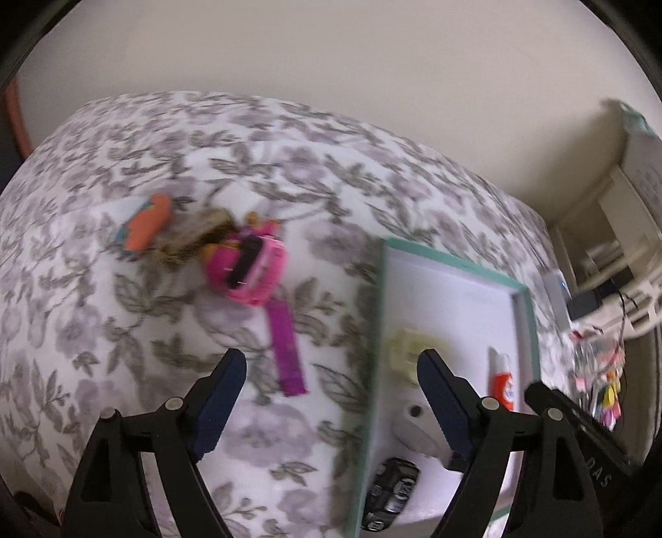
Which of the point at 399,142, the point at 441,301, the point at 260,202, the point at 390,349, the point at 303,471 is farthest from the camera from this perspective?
the point at 399,142

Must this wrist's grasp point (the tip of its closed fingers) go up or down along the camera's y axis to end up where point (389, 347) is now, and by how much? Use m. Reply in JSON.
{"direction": "down", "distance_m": 0.023}

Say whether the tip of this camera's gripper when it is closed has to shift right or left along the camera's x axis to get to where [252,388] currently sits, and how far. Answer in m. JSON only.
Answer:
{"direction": "left", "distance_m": 0.061}

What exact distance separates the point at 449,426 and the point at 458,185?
415mm

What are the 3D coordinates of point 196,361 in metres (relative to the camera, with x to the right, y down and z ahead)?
(-0.108, 0.063, 0.179)

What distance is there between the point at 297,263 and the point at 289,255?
12 millimetres

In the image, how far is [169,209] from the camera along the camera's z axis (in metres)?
0.21

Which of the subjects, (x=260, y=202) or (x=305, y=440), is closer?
(x=305, y=440)

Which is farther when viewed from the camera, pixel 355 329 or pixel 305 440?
pixel 355 329

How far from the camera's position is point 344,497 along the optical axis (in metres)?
0.16

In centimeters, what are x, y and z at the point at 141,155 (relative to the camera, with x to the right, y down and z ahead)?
(-27.1, -18.5, 25.5)

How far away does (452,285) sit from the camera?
0.887 ft

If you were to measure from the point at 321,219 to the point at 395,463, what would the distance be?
246 millimetres

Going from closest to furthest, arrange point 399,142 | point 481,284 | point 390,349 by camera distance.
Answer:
point 390,349, point 481,284, point 399,142

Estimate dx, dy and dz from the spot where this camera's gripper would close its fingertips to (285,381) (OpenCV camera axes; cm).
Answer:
(-3.4, 4.0, 5.3)

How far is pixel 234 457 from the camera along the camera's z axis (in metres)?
0.15

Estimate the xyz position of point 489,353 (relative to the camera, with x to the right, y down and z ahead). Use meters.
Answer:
(0.185, 0.080, 0.245)

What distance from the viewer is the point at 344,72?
0.32m

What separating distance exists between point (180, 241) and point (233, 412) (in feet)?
0.49

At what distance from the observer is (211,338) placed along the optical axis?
190 millimetres

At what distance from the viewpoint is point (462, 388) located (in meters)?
0.08

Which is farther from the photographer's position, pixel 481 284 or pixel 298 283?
pixel 481 284

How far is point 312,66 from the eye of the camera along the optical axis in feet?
1.05

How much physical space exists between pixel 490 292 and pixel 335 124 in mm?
352

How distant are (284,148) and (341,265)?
183 mm

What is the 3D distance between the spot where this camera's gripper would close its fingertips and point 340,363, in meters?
0.09

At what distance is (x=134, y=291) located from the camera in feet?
0.61
